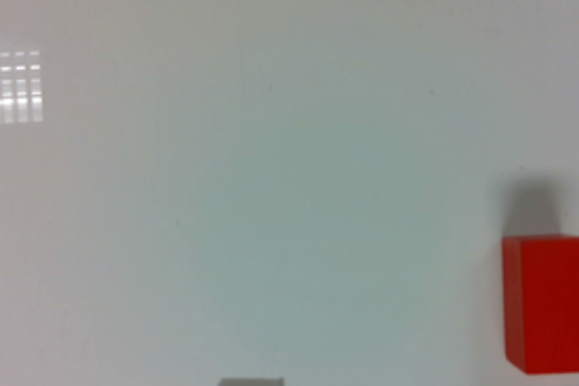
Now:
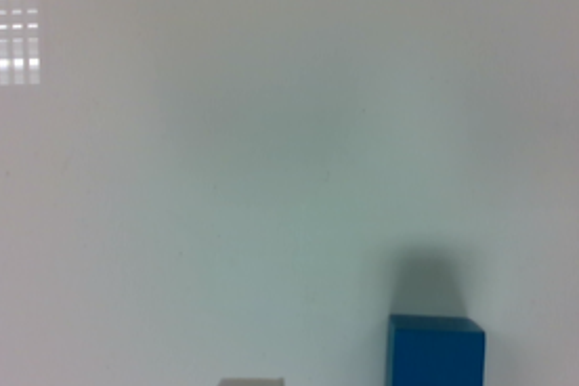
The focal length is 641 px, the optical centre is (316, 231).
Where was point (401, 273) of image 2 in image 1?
out of view
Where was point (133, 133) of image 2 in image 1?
[132, 323]
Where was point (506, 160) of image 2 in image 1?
[405, 338]
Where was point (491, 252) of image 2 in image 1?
out of view
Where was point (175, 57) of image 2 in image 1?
[162, 268]
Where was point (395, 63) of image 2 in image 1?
[322, 270]
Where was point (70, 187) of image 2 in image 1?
[87, 363]
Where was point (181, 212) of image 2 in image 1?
[168, 380]
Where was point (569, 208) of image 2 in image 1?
[451, 373]
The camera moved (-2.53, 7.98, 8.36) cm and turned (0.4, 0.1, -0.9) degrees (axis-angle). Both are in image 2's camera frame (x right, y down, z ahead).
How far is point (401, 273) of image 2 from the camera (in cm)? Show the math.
In image 1: out of view, so can't triangulate
Depth by eye ≈ 22.9 cm
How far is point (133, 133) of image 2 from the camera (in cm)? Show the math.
In image 1: (132, 323)
Lens distortion: small
Corrected for the turn = (132, 323) rotated by (-0.4, -0.1, 0.9) degrees = (129, 325)
Parallax in y = 325 − 133 = 192 px
Pixels from centre = 325 − 231 = 94 px
Depth = (focal length × move down − pixels from centre × move ahead) ÷ parallax = (641 × 7.98 − 94 × 8.36) ÷ 192 = (5115.18 − 785.84) ÷ 192 = 4329.34 ÷ 192 = 22.5 cm
